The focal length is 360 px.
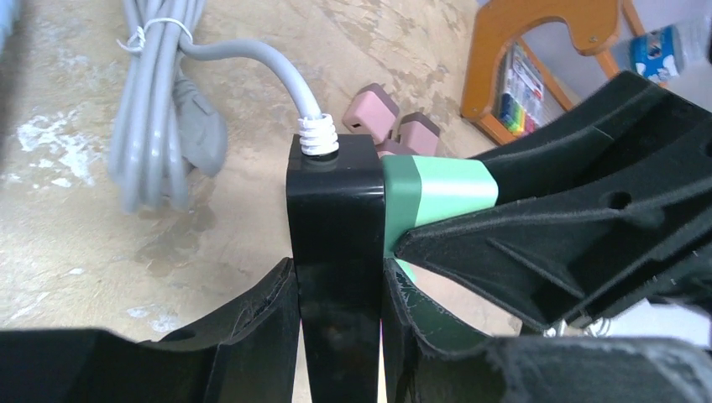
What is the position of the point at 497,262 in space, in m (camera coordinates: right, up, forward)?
(0.056, -0.024, 0.149)

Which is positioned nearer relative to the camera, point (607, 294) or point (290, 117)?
point (607, 294)

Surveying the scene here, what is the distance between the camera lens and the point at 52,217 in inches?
8.07

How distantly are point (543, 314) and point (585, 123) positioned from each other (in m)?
0.085

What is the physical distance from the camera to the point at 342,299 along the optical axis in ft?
0.417

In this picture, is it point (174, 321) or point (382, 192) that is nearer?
point (382, 192)

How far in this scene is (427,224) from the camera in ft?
0.462

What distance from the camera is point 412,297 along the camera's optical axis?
0.098 meters

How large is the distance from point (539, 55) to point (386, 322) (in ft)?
2.186

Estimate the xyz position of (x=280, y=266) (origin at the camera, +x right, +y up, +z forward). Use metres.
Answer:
(-0.029, -0.022, 0.128)

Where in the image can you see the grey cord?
[159,109]

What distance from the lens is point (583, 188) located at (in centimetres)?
13.2

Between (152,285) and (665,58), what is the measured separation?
23.08 inches

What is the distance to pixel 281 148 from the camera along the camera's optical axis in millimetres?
302

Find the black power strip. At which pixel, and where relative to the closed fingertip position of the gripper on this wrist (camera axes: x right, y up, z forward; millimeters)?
(336, 210), offset (0, 23, -36)

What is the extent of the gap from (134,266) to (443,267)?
0.197 metres

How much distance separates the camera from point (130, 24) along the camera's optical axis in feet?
0.632

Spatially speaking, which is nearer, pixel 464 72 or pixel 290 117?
pixel 290 117

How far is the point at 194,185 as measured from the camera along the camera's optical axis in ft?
0.839
